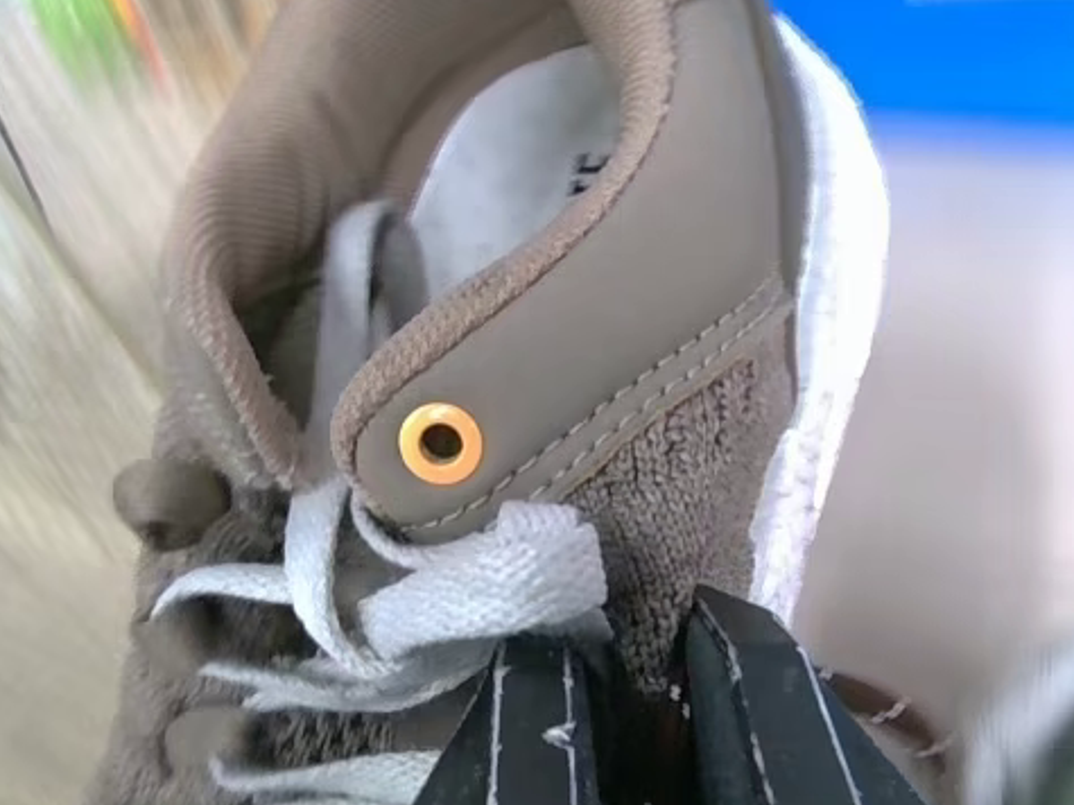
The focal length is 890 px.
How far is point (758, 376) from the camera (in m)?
0.097
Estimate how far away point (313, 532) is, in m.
0.089
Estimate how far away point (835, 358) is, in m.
0.125
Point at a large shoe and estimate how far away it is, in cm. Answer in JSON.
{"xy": [464, 423], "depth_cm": 8.1}
